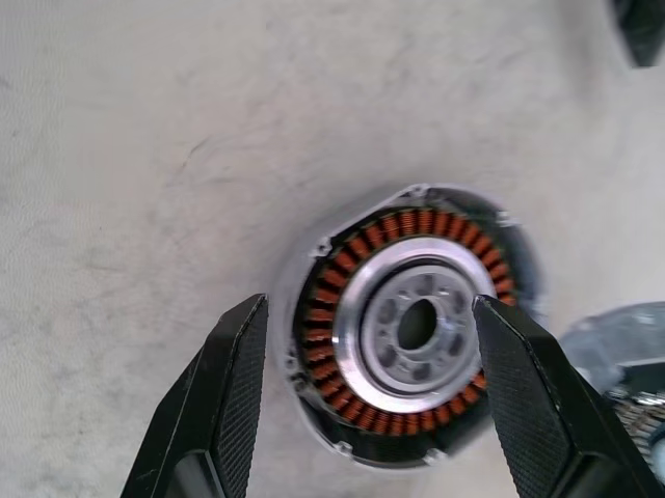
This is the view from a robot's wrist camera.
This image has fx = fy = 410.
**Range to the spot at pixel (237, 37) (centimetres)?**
13.1 centimetres

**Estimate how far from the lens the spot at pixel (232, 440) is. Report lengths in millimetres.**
70 millimetres

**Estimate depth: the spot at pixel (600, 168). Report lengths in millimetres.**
185 millimetres

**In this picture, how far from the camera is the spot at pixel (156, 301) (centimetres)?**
12.8 centimetres

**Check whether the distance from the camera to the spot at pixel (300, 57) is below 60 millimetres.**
nope

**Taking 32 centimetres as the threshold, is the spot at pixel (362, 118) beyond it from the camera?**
nope

